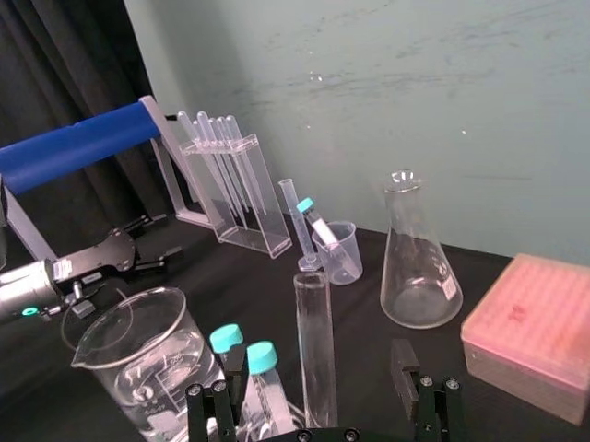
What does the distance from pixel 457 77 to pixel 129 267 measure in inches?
23.86

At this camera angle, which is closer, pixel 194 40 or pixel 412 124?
pixel 412 124

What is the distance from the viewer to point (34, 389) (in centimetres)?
46.5

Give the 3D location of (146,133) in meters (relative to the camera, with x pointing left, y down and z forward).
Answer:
(0.285, -0.176, 0.677)

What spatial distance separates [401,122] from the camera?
0.754 metres

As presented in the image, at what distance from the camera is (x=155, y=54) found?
1.328 meters

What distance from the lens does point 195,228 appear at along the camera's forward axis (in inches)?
30.95

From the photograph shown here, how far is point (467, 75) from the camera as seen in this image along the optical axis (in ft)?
2.023

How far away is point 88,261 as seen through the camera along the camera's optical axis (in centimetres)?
45.4

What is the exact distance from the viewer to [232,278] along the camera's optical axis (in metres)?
0.567

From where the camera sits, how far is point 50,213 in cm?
108.1

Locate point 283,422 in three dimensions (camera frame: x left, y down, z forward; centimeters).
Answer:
(1.0, 13.8, 25.4)

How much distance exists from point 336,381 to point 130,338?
0.669 ft

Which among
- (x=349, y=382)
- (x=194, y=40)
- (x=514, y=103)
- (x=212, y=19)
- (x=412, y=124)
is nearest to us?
(x=349, y=382)

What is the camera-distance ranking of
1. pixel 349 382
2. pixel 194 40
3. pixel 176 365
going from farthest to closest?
pixel 194 40 > pixel 349 382 > pixel 176 365

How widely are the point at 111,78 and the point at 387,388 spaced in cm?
94.2

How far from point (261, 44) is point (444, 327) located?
0.830 meters

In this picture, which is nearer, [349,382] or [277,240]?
[349,382]

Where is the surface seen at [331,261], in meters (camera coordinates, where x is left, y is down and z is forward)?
(-0.042, 0.044, 0.464)

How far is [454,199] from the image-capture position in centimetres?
75.8

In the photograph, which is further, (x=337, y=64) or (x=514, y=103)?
(x=337, y=64)

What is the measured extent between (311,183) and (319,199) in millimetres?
53

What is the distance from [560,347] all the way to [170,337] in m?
0.298
